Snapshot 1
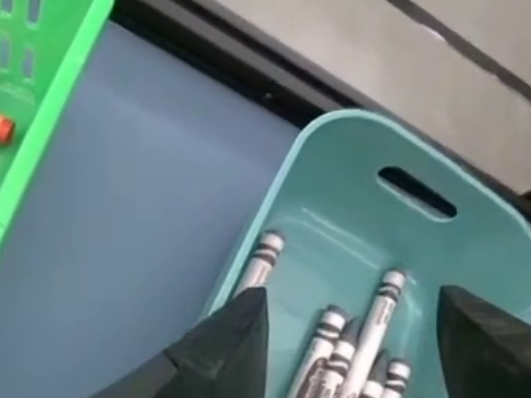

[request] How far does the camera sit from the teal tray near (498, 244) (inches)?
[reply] About 6.9 inches
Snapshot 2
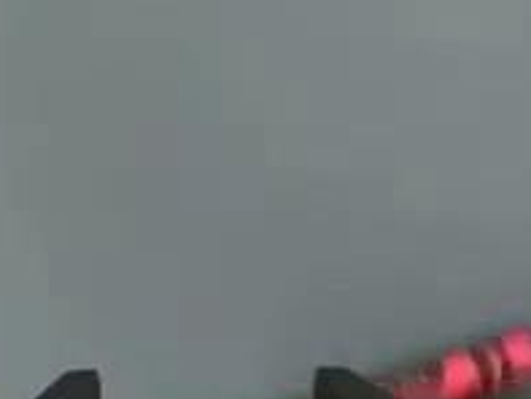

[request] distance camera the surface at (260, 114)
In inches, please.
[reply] About 6.6 inches
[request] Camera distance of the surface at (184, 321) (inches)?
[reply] About 7.0 inches
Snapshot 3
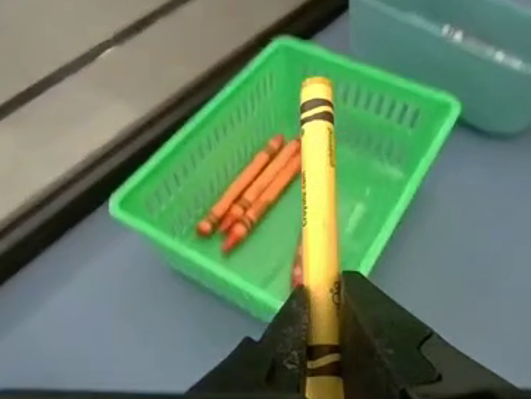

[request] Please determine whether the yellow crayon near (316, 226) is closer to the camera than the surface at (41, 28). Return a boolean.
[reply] True
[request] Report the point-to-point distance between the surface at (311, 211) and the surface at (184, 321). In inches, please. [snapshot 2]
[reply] About 1.3 inches
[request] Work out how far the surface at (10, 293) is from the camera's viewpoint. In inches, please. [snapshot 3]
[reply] About 9.7 inches
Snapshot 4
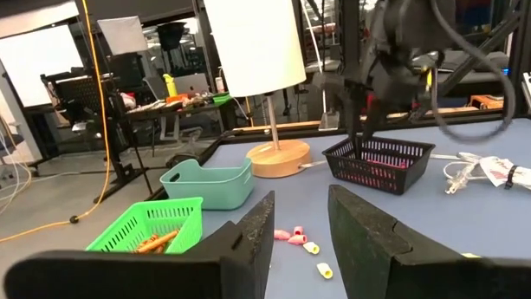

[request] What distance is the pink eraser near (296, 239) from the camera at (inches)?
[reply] About 14.1 inches
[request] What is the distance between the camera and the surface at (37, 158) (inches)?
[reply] About 137.3 inches
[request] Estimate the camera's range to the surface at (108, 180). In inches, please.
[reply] About 110.5 inches
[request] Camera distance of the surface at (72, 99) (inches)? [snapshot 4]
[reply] About 87.3 inches
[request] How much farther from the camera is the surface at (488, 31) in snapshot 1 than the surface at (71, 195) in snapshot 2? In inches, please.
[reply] 59.9 inches
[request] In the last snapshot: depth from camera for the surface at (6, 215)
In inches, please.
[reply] About 101.4 inches
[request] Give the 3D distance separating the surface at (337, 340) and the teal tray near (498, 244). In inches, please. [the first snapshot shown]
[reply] About 2.7 inches
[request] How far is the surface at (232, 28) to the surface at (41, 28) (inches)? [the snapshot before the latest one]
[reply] About 27.9 inches
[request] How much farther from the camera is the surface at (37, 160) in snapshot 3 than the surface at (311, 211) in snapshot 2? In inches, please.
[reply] 47.1 inches
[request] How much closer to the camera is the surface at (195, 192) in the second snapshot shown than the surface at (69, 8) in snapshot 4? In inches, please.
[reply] 107.4 inches
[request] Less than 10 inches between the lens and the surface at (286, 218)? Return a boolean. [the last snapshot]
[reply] False
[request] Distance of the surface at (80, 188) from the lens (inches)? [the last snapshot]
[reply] About 114.0 inches
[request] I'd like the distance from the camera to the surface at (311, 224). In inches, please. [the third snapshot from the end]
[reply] About 6.9 inches
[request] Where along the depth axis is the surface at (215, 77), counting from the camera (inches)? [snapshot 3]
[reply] About 12.9 inches
